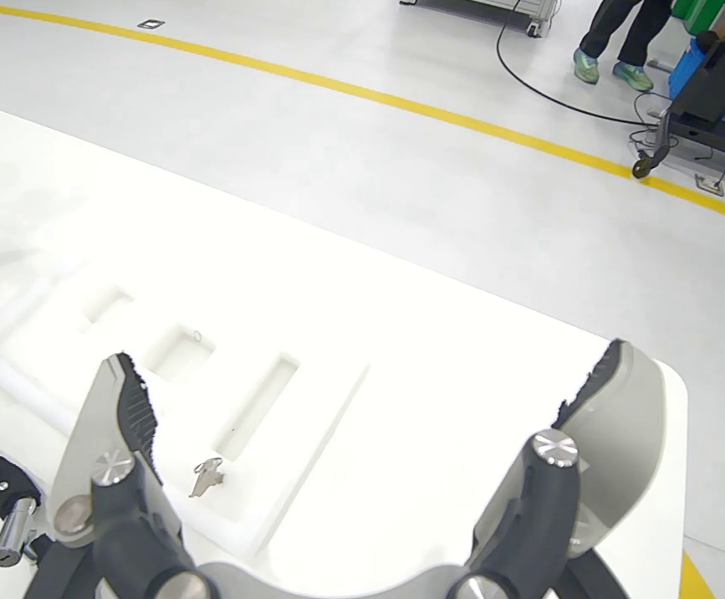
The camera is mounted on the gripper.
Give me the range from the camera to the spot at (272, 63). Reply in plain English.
The camera sees the spot at (272, 63) at a depth of 195.6 centimetres.
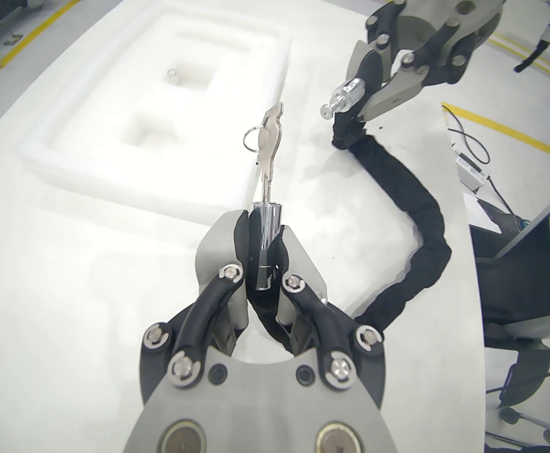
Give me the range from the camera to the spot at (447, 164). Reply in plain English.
The camera sees the spot at (447, 164) at a depth of 28.0 centimetres.
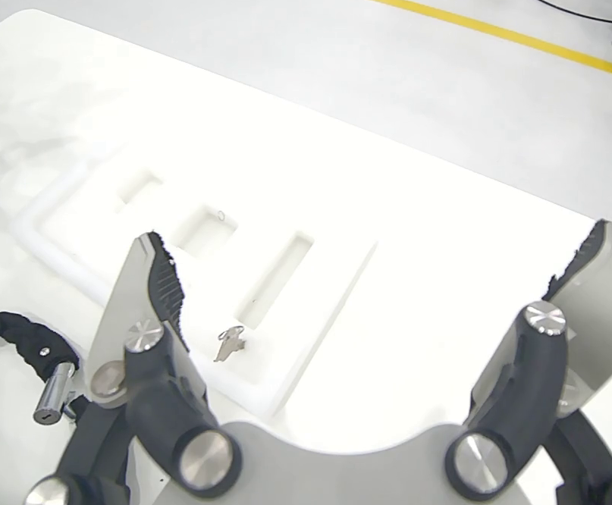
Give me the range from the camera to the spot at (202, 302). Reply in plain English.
The camera sees the spot at (202, 302) at a depth of 32.8 centimetres.
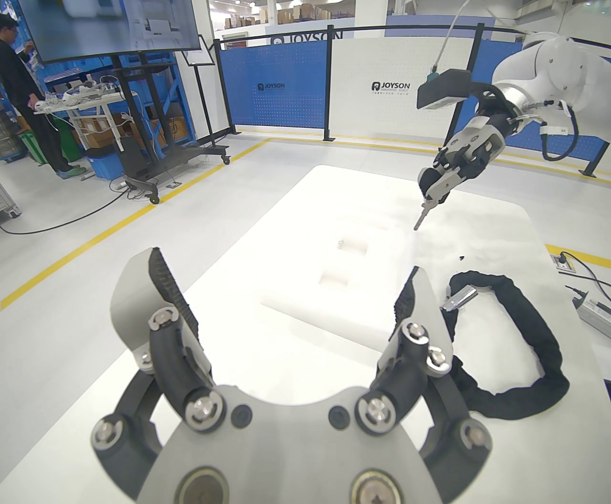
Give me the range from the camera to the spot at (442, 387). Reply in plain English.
The camera sees the spot at (442, 387) at a depth of 7.6 centimetres.
